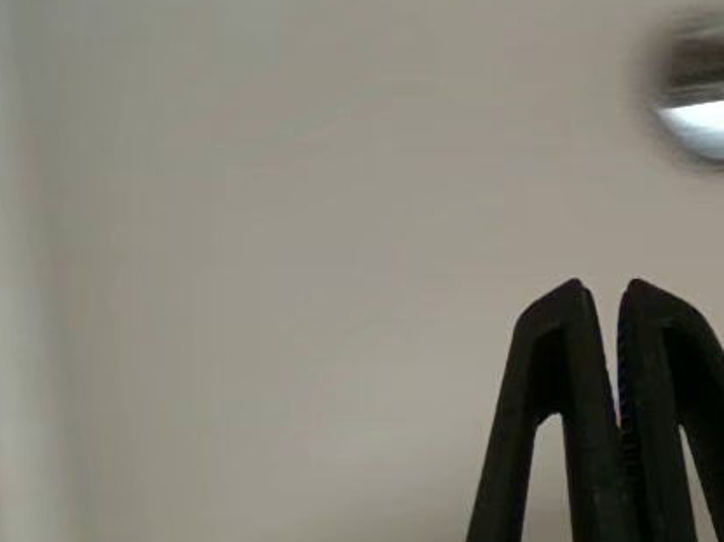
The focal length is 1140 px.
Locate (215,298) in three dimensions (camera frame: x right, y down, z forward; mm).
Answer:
(-44, 9, 362)

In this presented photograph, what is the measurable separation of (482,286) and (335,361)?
0.061m

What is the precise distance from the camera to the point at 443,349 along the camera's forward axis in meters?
0.387

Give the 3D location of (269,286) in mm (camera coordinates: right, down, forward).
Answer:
(-28, 6, 372)

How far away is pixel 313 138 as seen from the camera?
394 mm

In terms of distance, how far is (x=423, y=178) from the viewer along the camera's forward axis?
15.91 inches

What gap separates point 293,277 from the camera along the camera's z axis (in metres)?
0.376

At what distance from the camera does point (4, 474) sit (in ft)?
0.793

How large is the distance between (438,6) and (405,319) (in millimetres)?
121

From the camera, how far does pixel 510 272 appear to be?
0.403 metres

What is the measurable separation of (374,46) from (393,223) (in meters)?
0.066

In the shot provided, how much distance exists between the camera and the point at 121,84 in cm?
36.9

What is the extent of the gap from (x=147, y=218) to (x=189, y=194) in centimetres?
1.7

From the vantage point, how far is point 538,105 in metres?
0.426
